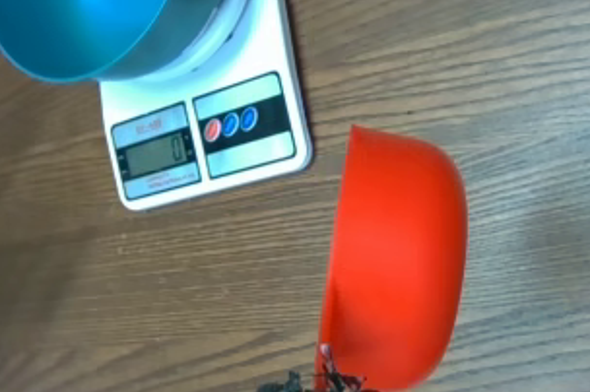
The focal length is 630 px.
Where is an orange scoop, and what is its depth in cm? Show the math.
Position in the image: (398, 235)
Endpoints: (330, 253), (463, 273)
Size in the image = sqrt((463 - 330)^2 + (273 - 253)^2) = 134 px
Actual size: about 2.7 cm
Depth = focal length * actual size / size in the image = 630 * 2.7 / 134 = 12.7 cm
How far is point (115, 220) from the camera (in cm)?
46.9
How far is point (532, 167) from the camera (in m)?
0.344
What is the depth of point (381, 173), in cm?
12.9
